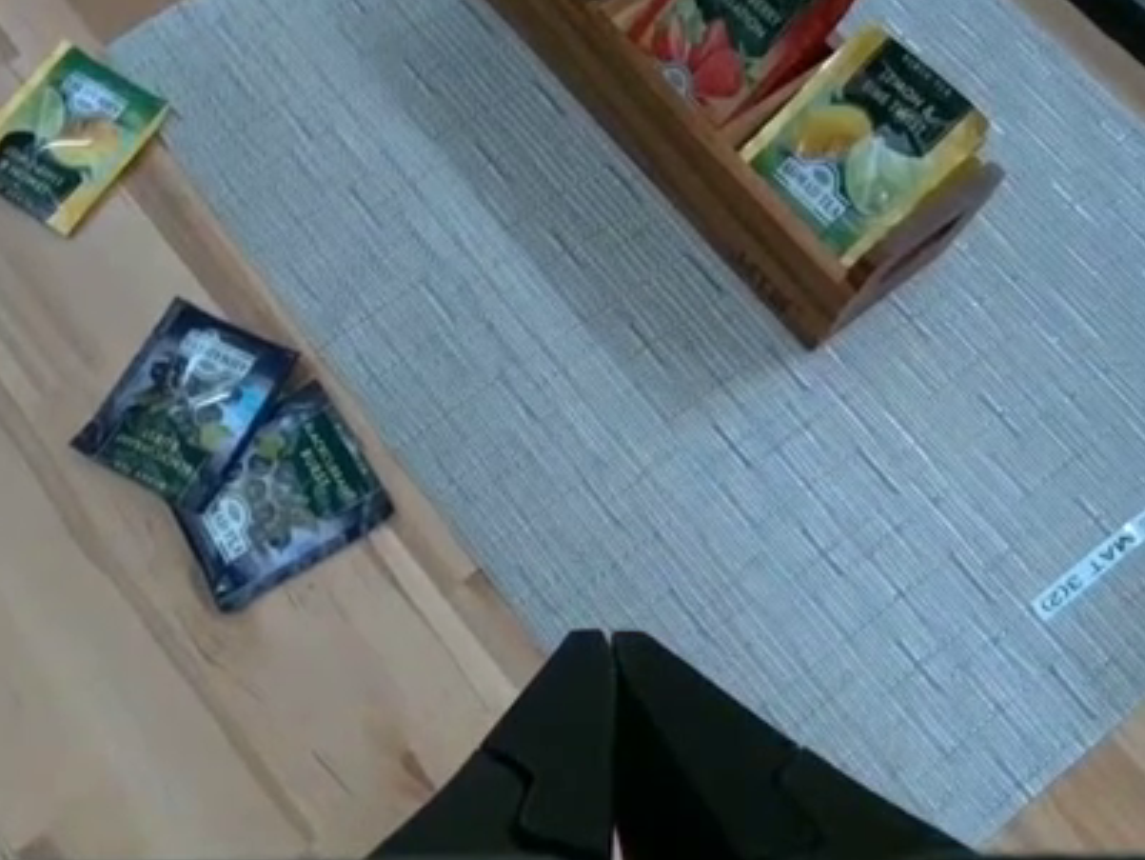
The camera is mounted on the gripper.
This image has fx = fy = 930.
- In this wrist-camera shot, is the small white label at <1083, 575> to the right or the left of the top dark tea packet at <195, 390>?
- right
- Seen in the photo, is the small white label positioned left or right of the yellow-green tea packet at <75, 124>?
- right
- Is the 5.2 cm opening of the gripper too small for the yellow-green tea packet at <75, 124>? Answer yes or no.
- yes
- The yellow-green tea packet at <75, 124> is the goal: which vertical direction on screen gets the small white label there?
- up
- To get to the small white label, what vertical direction in the photo does the top dark tea packet at <195, 390> need to move in?
- down
